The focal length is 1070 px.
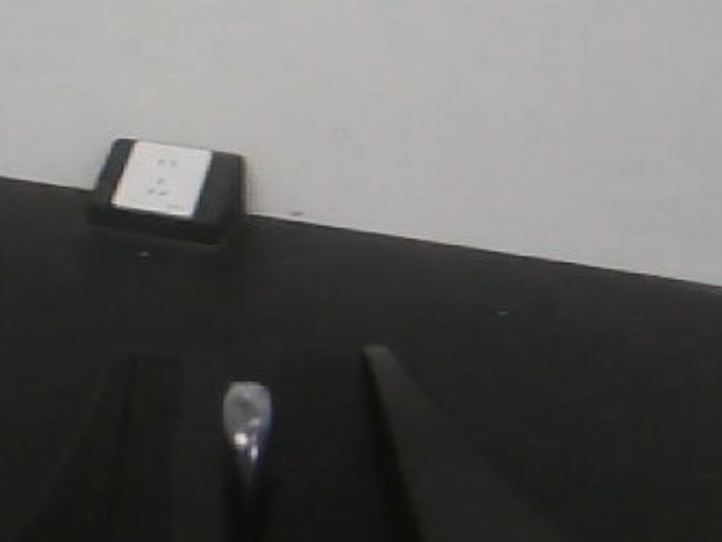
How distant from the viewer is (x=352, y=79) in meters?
1.057

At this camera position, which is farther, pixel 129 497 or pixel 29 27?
pixel 29 27

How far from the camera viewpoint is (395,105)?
106.2 cm

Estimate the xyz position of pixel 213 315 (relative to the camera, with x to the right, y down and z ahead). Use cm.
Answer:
(-13.2, 4.0, 95.9)

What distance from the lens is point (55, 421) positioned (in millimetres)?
800

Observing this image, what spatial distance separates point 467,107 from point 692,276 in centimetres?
27.1

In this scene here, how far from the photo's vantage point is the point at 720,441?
85.8 centimetres

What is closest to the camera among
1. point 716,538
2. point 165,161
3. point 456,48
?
point 716,538

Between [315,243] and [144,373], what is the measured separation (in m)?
0.987

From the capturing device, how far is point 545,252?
43.54 inches

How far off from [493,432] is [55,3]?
2.046 feet

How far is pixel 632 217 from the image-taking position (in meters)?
1.072

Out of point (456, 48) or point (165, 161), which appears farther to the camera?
point (165, 161)

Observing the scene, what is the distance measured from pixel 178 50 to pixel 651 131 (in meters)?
0.469

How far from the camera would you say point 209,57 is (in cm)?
107.4

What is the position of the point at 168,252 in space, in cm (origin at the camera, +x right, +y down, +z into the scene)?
(-19.2, -1.7, 106.1)

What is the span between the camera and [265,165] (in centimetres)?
112.1

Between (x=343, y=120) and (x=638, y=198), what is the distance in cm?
29.2

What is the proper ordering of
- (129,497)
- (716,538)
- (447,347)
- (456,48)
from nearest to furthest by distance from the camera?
(129,497)
(716,538)
(447,347)
(456,48)

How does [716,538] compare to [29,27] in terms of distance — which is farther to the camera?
[29,27]

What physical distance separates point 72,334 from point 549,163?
48.3 centimetres

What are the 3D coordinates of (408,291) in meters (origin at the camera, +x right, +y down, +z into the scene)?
(0.044, 0.019, 1.027)

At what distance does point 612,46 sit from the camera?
996mm
